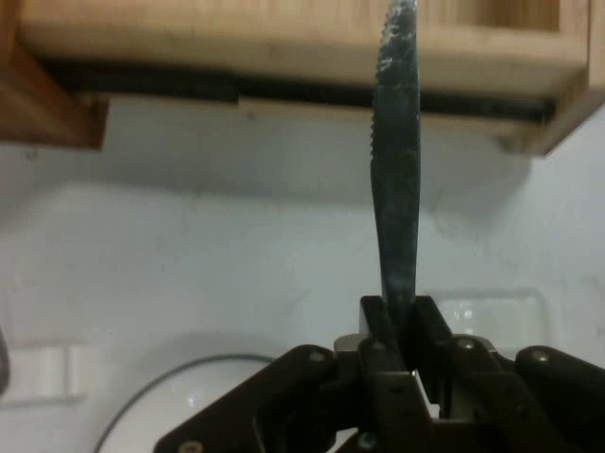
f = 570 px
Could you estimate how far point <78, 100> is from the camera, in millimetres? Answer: 370 millimetres or so.
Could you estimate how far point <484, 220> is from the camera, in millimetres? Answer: 382 millimetres or so.
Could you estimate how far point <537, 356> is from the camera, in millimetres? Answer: 134 millimetres or so.
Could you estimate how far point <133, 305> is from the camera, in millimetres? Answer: 375 millimetres or so.
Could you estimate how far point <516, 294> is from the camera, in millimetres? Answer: 365 millimetres or so.
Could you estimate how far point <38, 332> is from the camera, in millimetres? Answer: 372 millimetres or so.
